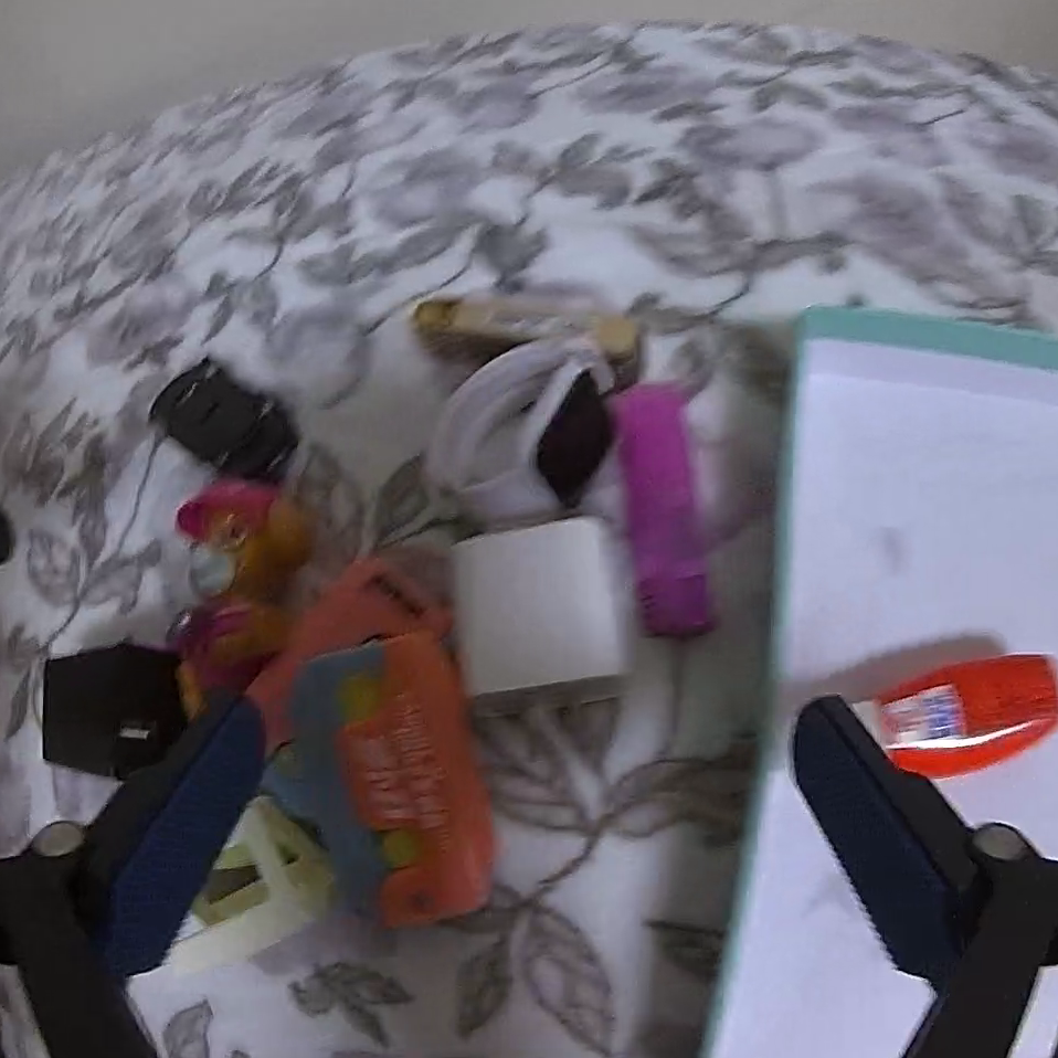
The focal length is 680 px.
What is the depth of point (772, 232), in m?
0.244
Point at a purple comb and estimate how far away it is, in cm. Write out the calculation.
Pixel: (664, 507)
Endpoints: (624, 516), (700, 506)
Apparent size = sqrt((700 - 624)^2 + (516 - 506)^2) = 77 px
Real size ≈ 2.2 cm
Distance from the camera = focal length * real size / apparent size = 680 * 2.2 / 77 = 19.4 cm
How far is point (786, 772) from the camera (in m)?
0.153
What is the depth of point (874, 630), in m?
0.166
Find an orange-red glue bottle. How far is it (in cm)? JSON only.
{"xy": [980, 710], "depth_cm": 12.9}
